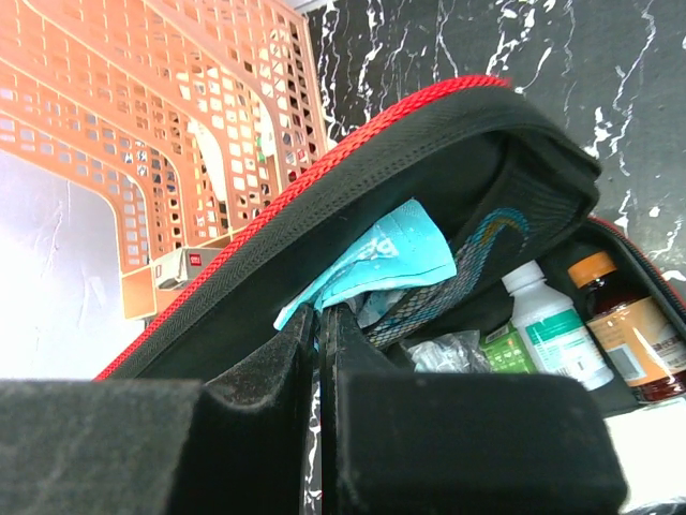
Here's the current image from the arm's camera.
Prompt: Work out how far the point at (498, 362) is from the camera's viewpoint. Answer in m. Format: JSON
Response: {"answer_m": 0.34}

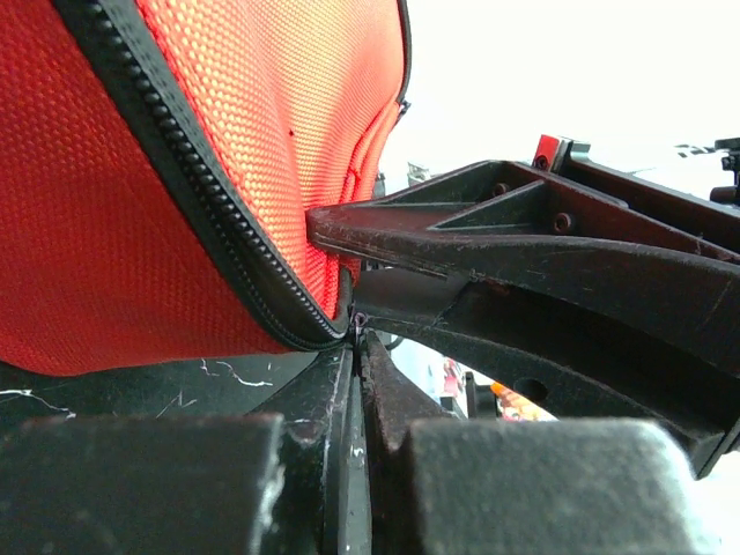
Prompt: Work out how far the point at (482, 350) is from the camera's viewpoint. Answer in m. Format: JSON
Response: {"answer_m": 0.14}

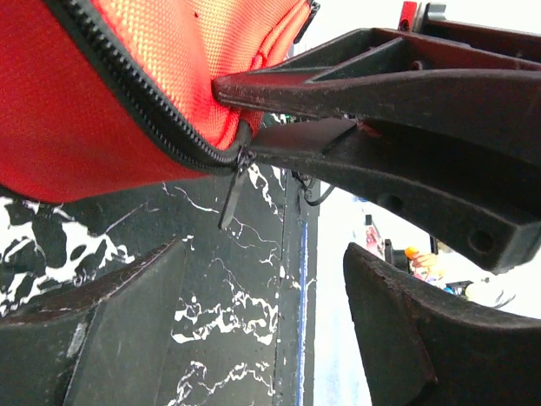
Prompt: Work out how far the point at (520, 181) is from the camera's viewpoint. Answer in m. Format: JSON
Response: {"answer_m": 0.11}

